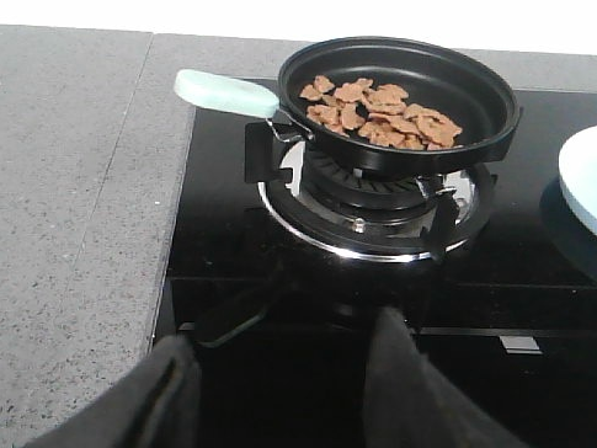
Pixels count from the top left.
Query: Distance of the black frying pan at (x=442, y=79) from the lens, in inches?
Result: It's 18.3 inches away.
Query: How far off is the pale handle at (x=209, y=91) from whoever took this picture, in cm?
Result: The pale handle at (x=209, y=91) sits about 34.0 centimetres away.
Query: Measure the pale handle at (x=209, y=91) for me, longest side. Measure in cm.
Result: Estimated 6.3 centimetres.
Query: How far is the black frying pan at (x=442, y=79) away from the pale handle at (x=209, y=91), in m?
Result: Best guess: 0.207 metres.
